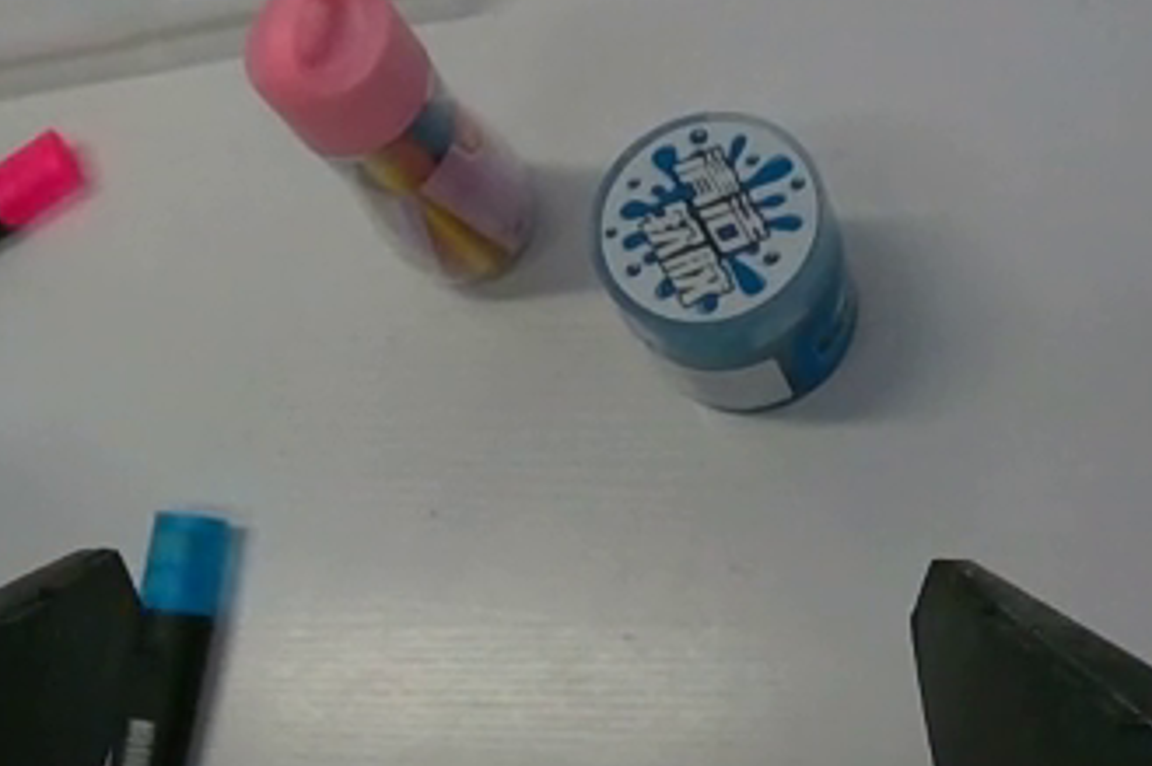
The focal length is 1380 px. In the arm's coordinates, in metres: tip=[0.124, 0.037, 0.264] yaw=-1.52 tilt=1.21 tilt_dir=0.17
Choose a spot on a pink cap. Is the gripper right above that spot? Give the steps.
Pink cap: pixel (334, 54)
Going straight down, the gripper lands at: (847, 758)
Error right in the image ≈ -0.099 m
Error up in the image ≈ 0.163 m
Image right, in the arm's axes = (cos(yaw), sin(yaw)) = (cos(-1.52), sin(-1.52)) = (0.051, -0.999)
Image up, in the arm's axes = (-sin(yaw), cos(yaw)) = (0.999, 0.051)
Move = error right · image right + error up · image up = -0.099 · (0.051, -0.999) + 0.163 · (0.999, 0.051) = (0.158, 0.107) m
Goal = tip + move = (0.124, 0.037) + (0.158, 0.107) = (0.282, 0.144) m
Length of the move = √(0.158² + 0.107²) = 0.191 m
Lined up (within 0.02 m)? 0.191 ≥ 0.02, so no
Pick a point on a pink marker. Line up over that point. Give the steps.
Pink marker: pixel (43, 173)
Going straight down, the gripper lands at: (847, 758)
Error right in the image ≈ -0.279 m
Error up in the image ≈ 0.215 m
Image right, in the arm's axes = (cos(yaw), sin(yaw)) = (cos(-1.52), sin(-1.52)) = (0.051, -0.999)
Image up, in the arm's axes = (-sin(yaw), cos(yaw)) = (0.999, 0.051)
Move = error right · image right + error up · image up = -0.279 · (0.051, -0.999) + 0.215 · (0.999, 0.051) = (0.201, 0.290) m
Goal = tip + move = (0.124, 0.037) + (0.201, 0.290) = (0.325, 0.327) m
Length of the move = √(0.201² + 0.290²) = 0.353 m
Lined up to begin with (within 0.02 m)? 0.353 ≥ 0.02, so no
